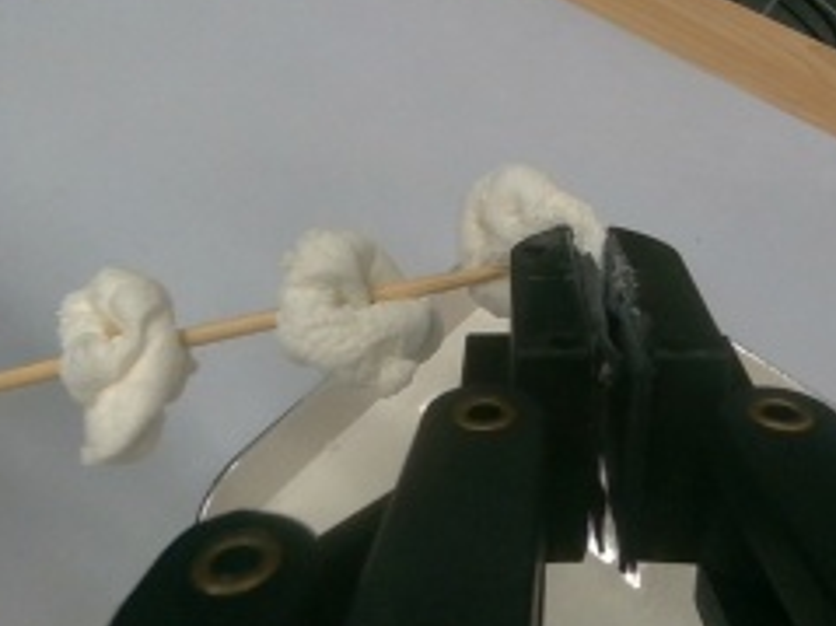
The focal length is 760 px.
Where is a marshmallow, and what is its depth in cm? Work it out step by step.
Position in the image: (124, 354)
Edge pixels: (101, 273), (147, 449)
Span in the image = sqrt((147 - 101)**2 + (449 - 273)**2) = 182 px
Physical span ~ 2.4 cm
Distance = focal length * physical span / span in the image = 760 * 2.4 / 182 = 10.0 cm
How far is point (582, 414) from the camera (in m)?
0.08
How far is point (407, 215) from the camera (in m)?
0.28
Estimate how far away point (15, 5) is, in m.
0.35
